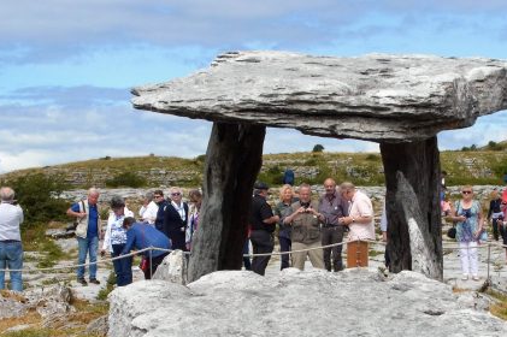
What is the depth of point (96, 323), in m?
12.12
